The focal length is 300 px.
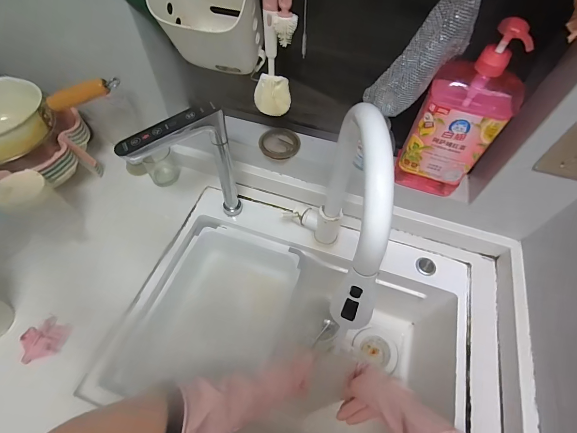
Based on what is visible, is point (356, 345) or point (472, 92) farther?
point (356, 345)

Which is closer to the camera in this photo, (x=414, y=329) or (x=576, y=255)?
(x=576, y=255)

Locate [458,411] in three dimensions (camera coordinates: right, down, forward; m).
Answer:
(0.272, 0.313, 0.487)

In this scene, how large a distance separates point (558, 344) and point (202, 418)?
567mm

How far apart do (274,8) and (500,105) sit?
34.1cm

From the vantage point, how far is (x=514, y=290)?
54.3 cm

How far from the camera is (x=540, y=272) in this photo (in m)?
0.550

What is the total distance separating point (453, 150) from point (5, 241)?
782mm

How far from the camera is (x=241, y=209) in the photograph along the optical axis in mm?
687

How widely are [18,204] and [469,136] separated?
2.442 feet

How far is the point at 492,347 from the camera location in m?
0.542

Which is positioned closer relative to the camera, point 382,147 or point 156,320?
point 382,147

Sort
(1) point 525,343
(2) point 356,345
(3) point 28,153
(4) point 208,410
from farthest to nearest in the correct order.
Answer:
(2) point 356,345, (3) point 28,153, (1) point 525,343, (4) point 208,410

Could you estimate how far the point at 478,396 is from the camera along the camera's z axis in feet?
1.721

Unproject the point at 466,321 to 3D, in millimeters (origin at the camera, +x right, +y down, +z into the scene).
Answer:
(329, 194, 562)

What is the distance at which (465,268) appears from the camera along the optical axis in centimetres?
62.5

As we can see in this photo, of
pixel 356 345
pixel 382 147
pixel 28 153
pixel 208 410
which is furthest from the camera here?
pixel 356 345

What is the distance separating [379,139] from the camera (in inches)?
10.84

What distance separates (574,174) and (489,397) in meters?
0.378

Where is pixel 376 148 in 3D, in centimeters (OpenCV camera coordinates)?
(8.0, -6.1, 27.4)

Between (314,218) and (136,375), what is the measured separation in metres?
0.449

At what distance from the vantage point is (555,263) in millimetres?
527

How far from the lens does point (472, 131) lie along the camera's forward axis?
0.446 meters
